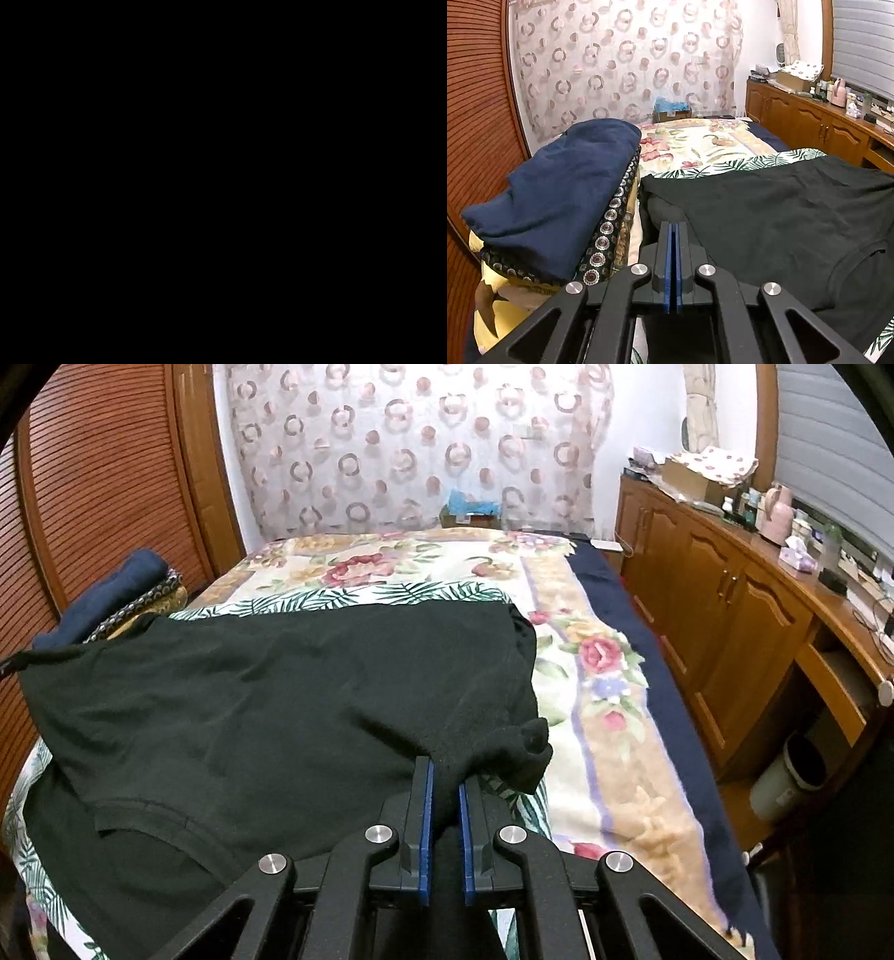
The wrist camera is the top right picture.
(1) distance from camera to the black T-shirt located at (790, 221)?
a) 197 mm
b) 288 mm
c) 614 mm
d) 420 mm
Solution: b
(2) For the log: distance between the spot at (664, 142) and the black T-shirt located at (790, 221)?
a) 931 mm
b) 1817 mm
Solution: a
(3) Check: the spot at (522, 143) nearer than 500 mm to camera?
a) No
b) Yes
Solution: a
